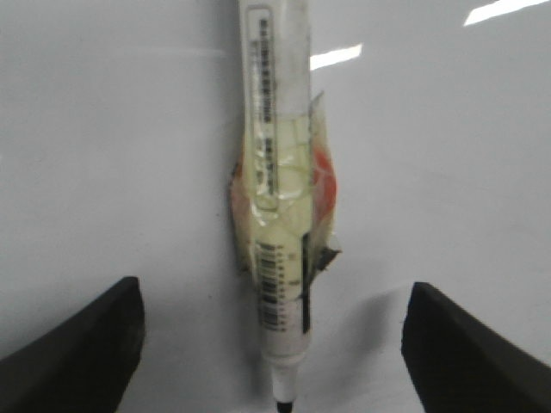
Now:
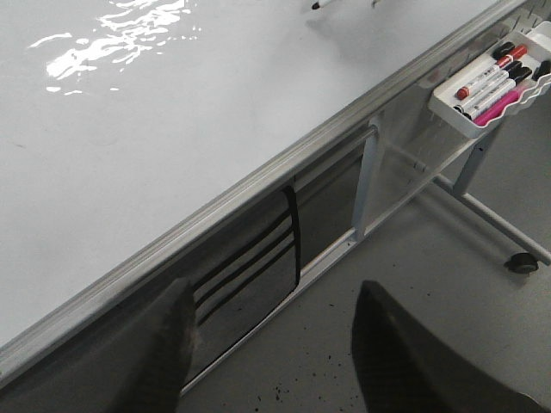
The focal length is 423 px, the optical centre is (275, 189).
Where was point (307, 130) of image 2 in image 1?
out of view
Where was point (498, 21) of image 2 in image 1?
out of view
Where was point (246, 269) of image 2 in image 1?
out of view
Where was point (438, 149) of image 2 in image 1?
out of view
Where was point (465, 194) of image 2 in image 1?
out of view
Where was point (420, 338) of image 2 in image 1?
on the gripper
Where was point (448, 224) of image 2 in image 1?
out of view
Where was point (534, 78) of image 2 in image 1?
out of view
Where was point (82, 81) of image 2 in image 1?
out of view
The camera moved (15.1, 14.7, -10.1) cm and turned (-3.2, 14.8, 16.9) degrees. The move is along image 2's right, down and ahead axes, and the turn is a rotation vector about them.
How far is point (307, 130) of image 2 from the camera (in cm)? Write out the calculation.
Match in image 1: out of view, so can't triangulate
Depth ~ 36.7 cm
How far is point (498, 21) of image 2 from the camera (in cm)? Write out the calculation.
Match in image 1: out of view, so can't triangulate
Depth ~ 45.7 cm
